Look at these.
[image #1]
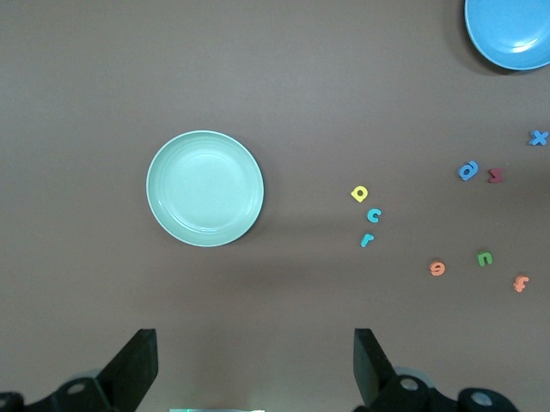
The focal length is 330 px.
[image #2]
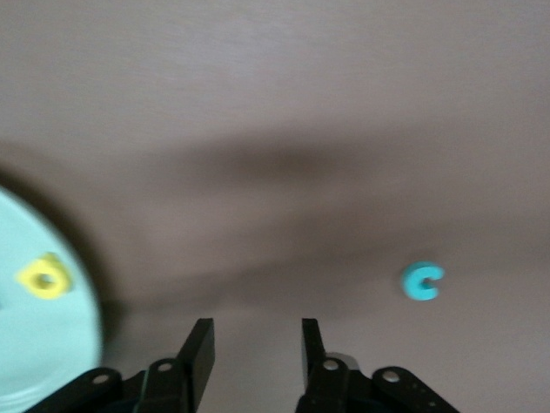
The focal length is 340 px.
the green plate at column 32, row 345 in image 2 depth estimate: 21.8 centimetres
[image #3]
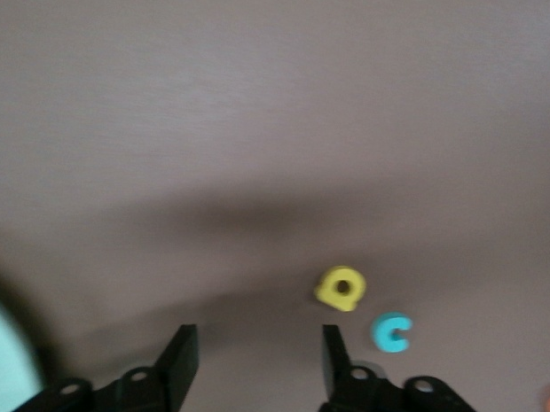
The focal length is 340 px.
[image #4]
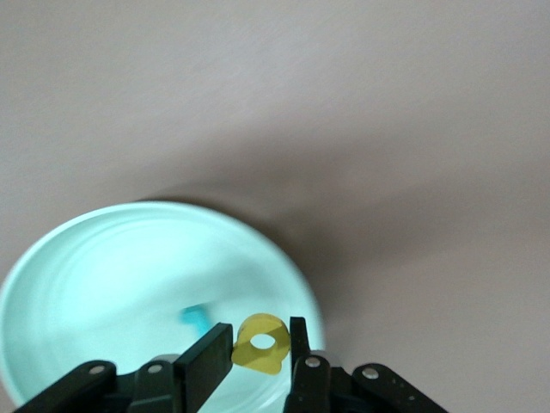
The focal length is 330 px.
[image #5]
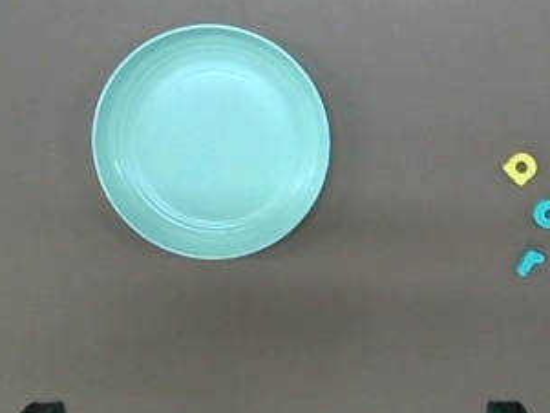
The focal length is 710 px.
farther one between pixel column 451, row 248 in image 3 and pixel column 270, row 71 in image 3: pixel column 451, row 248 in image 3
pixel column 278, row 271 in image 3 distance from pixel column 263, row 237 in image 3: 2.4 centimetres
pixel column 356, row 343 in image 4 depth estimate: 24.4 centimetres
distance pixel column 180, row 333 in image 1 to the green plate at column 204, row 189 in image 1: 28.7 centimetres
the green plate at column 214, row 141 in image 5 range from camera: 61.2 centimetres
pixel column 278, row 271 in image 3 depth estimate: 20.9 centimetres
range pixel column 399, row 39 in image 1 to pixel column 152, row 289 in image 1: 61.4 centimetres
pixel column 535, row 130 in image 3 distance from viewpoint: 21.7 centimetres
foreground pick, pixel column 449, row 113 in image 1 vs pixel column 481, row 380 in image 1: pixel column 449, row 113 in image 1
